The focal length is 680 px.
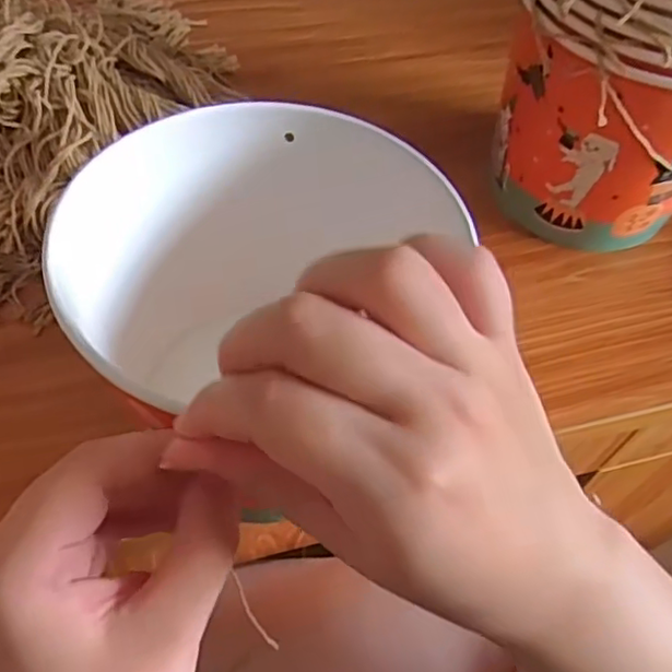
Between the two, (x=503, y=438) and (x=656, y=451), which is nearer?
(x=503, y=438)

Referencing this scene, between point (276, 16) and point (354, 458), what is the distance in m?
0.533

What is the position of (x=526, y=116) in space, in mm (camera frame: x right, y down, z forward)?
(113, -130, 419)

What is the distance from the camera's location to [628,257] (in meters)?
0.470

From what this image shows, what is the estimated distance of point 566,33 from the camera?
1.188 feet

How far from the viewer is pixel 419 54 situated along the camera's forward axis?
0.560m

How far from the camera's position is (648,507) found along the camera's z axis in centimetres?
70.3

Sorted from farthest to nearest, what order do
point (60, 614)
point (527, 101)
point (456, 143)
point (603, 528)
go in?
point (456, 143) → point (527, 101) → point (603, 528) → point (60, 614)

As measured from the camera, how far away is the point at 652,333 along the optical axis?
1.407ft

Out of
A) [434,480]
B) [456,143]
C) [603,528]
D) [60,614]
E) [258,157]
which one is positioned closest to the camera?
[434,480]

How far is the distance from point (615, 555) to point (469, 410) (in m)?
0.093

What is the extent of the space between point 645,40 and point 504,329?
0.712ft

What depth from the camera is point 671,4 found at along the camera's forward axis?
0.318 m

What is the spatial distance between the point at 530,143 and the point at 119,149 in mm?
254

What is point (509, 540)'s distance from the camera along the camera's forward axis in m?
0.180

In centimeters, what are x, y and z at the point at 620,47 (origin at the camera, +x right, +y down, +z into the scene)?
(13.7, -13.9, 34.4)

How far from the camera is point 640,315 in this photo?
437mm

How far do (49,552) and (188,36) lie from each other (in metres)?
0.482

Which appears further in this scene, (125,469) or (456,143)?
(456,143)

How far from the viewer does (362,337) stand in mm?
170

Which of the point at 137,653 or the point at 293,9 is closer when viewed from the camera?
the point at 137,653

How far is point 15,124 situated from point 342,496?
34.1cm

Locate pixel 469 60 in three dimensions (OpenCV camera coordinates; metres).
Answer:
(0.102, -0.211, 0.542)
